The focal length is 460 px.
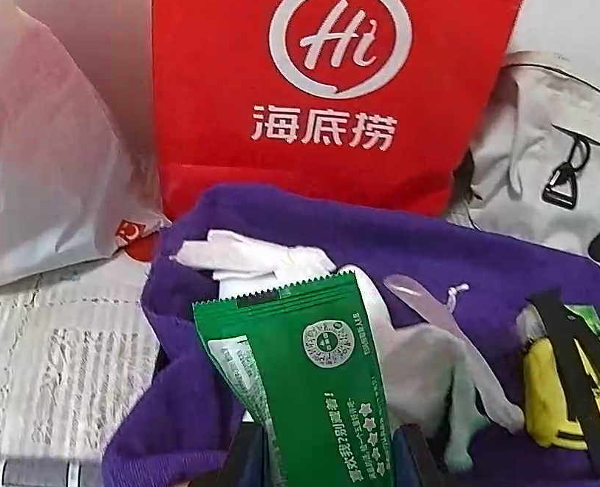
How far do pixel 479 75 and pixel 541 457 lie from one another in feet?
0.828

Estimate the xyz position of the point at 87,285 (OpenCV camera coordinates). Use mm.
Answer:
(-147, 24, 289)

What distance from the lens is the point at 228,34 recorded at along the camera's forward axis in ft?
0.822

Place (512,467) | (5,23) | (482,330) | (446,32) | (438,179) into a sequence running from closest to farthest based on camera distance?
(5,23) → (512,467) → (446,32) → (482,330) → (438,179)

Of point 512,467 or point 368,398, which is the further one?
point 512,467

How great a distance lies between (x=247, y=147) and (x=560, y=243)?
10.57 inches

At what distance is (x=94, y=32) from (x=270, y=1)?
182mm

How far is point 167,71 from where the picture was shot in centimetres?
26.5

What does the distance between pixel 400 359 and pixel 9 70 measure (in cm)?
24.1

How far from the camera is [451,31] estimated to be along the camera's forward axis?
25.6 cm

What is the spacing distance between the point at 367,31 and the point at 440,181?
13.7 centimetres

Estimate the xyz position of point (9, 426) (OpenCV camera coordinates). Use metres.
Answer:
(-0.170, 0.096, 0.206)

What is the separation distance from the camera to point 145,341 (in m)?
0.265

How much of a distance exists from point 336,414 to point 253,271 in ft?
0.493

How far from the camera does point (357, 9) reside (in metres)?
0.244

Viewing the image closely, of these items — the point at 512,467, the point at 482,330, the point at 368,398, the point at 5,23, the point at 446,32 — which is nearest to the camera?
the point at 368,398

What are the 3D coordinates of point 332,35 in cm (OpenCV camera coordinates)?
(1.8, -12.7, 25.4)

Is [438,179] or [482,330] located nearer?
[482,330]

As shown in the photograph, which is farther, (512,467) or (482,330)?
(482,330)

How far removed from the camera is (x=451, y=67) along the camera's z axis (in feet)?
0.899

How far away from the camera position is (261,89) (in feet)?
0.914

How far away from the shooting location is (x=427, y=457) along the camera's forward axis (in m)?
0.093

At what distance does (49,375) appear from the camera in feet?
0.772
